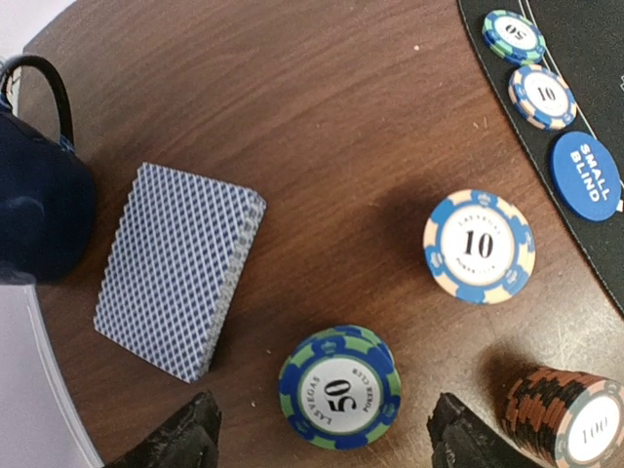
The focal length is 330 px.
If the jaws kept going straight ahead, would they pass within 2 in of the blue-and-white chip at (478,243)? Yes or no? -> no
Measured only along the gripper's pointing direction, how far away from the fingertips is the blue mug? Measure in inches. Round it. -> About 2 in, forward only.
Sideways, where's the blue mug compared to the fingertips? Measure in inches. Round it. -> Something like 5 in left.
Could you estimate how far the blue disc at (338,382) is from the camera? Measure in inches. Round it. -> Looks like 4 in.
